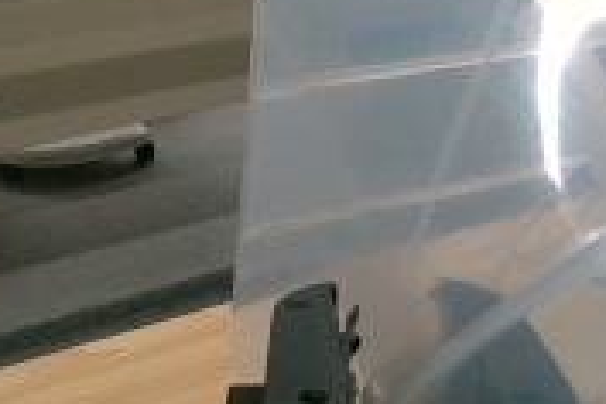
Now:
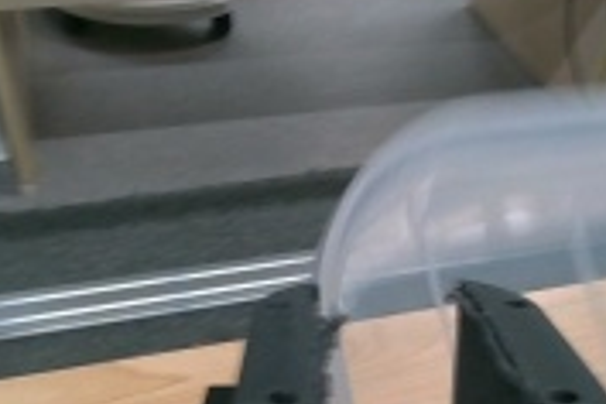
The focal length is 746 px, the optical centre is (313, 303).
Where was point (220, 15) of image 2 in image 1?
[142, 145]
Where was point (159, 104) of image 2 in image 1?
[97, 228]
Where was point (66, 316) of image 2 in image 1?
out of view
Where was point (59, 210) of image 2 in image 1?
[18, 332]
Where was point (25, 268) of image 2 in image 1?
out of view
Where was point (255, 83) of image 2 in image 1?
[181, 197]
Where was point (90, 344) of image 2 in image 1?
out of view
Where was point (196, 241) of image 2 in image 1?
hidden
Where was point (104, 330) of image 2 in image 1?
out of view
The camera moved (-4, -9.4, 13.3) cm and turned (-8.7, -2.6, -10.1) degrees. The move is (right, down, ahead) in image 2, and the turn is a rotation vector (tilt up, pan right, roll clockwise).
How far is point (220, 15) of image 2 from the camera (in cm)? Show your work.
In image 1: (142, 145)
Lens distortion: small
Corrected for the turn = (142, 145) rotated by (8.7, 2.6, 10.1) degrees = (211, -2)
Parallax in y = -2 - 15 = -17 px
Pixels from centre = -2 - 303 = -305 px
Depth = (focal length * move down - pixels from centre * move ahead) / parallax = (746 * (-9.4) - (-305) * 13.3) / (-17) = (-7012.4 - (-4056.5)) / (-17) = -2955.9 / (-17) = 173.9 cm
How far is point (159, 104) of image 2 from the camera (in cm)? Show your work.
In image 1: (97, 228)
Lens distortion: small
Corrected for the turn = (97, 228) rotated by (8.7, 2.6, 10.1) degrees = (154, 78)
Parallax in y = 78 - 104 = -26 px
Pixels from centre = 78 - 303 = -225 px
Depth = (focal length * move down - pixels from centre * move ahead) / parallax = (746 * (-9.4) - (-225) * 13.3) / (-26) = (-7012.4 - (-2992.5)) / (-26) = -4019.9 / (-26) = 154.6 cm
